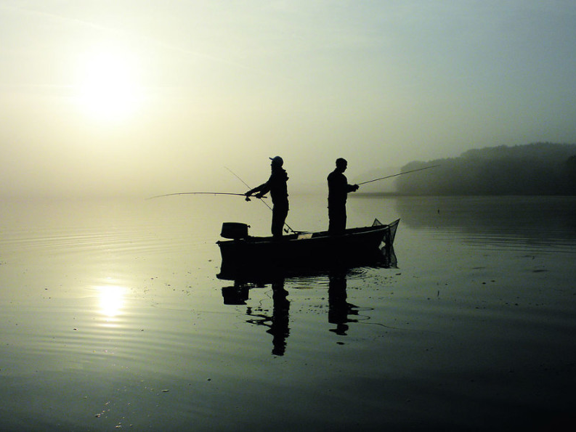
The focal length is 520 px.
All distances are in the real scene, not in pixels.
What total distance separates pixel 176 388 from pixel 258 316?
4.12 metres

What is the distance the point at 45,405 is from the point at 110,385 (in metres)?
0.87

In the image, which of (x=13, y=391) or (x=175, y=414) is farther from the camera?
(x=13, y=391)

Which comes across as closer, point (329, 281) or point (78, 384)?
point (78, 384)

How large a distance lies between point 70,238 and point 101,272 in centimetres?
1728

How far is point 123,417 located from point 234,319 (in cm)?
465

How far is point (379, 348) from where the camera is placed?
8.38 m

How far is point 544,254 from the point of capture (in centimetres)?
1959

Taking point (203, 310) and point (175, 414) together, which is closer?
point (175, 414)

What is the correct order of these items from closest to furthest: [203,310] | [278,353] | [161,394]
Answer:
1. [161,394]
2. [278,353]
3. [203,310]

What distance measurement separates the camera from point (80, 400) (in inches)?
273

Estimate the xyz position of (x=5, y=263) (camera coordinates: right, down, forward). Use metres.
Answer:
(-12.05, 2.02, 22.53)

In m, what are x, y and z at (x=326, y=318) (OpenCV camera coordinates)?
(0.77, 2.05, 10.51)

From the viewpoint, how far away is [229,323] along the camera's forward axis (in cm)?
1058

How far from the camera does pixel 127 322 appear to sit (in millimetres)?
11283

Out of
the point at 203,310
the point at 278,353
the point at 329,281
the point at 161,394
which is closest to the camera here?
the point at 161,394

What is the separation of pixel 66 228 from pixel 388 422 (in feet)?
142

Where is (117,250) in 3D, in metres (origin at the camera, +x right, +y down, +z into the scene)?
(-8.53, 1.75, 26.34)

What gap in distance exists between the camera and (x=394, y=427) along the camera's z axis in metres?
5.70

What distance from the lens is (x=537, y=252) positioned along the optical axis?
20.3 metres

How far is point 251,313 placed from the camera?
11.4 m

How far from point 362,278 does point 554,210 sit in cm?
4988

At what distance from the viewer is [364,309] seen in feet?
36.6
